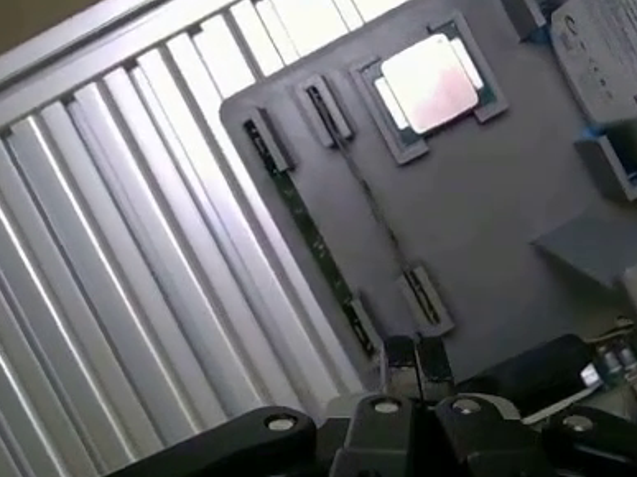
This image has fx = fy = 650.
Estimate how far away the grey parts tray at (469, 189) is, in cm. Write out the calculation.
Real size ~ 16.6 cm
Opposite edges: (307, 278), (584, 132)
Apparent size = sqrt((584 - 307)**2 + (278 - 132)**2) = 313 px
Depth = focal length * real size / apparent size = 650 * 16.6 / 313 = 34.5 cm
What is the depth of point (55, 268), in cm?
35.7
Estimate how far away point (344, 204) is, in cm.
34.4
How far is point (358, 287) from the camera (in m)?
0.34
